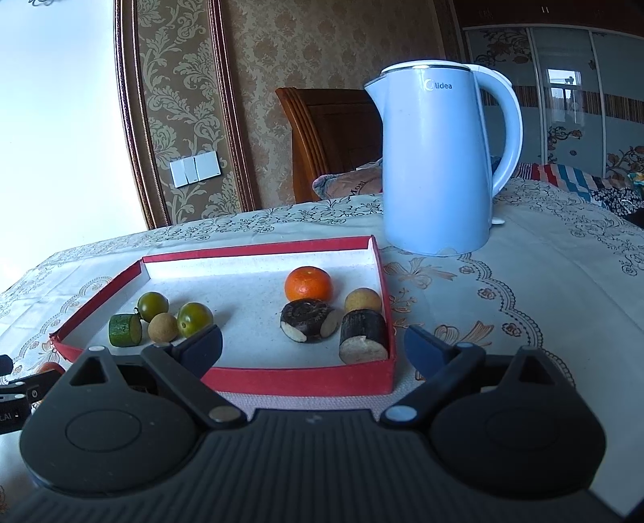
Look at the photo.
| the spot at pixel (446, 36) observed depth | 205 centimetres |
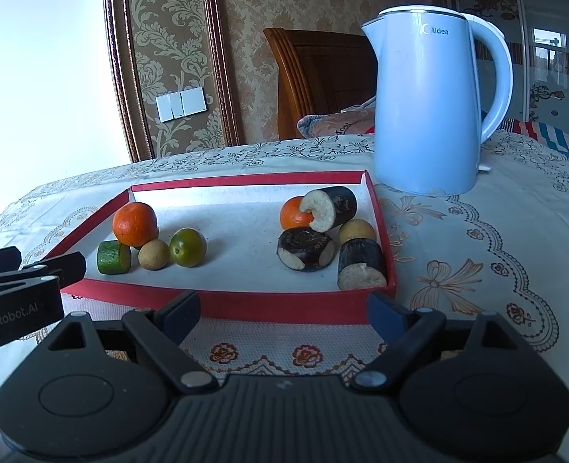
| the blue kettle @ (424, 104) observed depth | 29 centimetres |
